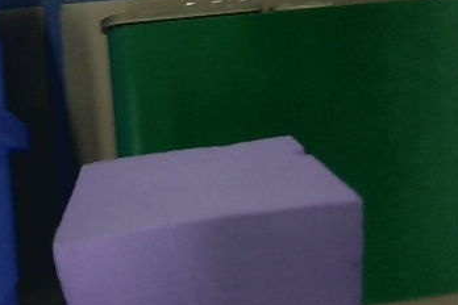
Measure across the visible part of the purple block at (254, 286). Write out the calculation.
Actual size ≈ 6.0 cm
Edge pixels: (61, 286), (361, 286)
Size in pixels = 361 - 61 = 300 px
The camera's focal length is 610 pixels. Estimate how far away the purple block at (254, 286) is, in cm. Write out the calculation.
Distance from the camera = focal length · actual size / size in pixels = 610 · 6.0 / 300 = 12.2 cm
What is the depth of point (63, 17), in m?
0.371
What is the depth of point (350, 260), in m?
0.120
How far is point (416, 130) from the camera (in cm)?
31.1
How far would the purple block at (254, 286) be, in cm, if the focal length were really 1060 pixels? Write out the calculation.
Distance from the camera = focal length · actual size / size in pixels = 1060 · 6.0 / 300 = 21.2 cm
